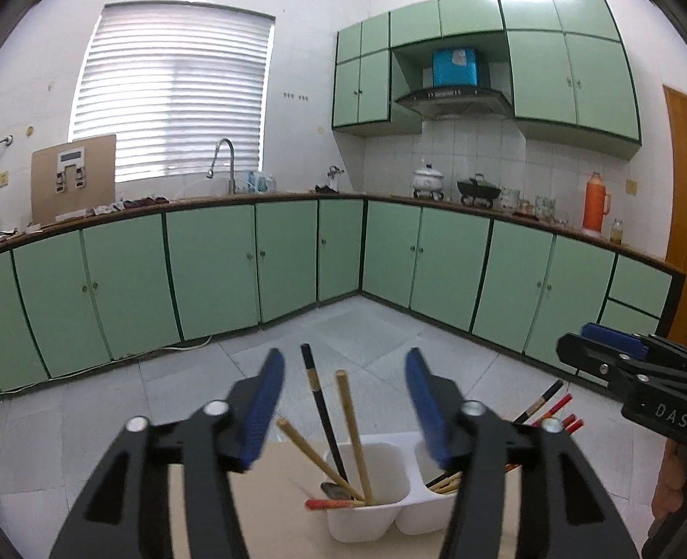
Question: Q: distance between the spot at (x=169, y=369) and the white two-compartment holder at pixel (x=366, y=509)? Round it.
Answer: 1.3 m.

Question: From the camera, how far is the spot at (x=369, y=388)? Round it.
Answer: 1.2 m.

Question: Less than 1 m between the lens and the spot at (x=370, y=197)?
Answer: No.

